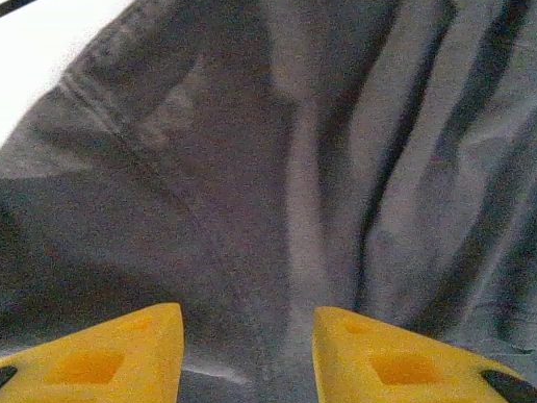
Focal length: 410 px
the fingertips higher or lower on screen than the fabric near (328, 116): lower
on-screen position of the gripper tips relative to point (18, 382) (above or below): above
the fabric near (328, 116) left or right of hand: right
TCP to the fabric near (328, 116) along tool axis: 0.128 meters
